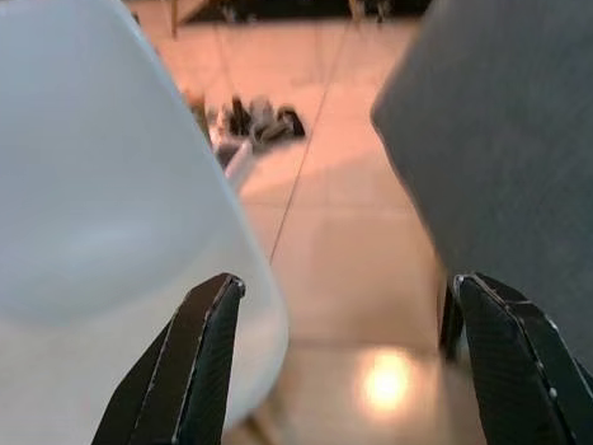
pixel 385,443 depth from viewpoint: 85.5 centimetres
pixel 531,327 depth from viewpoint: 8.3 centimetres
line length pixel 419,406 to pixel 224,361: 88.4 centimetres
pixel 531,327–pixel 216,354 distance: 5.2 centimetres
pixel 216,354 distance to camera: 8.9 centimetres
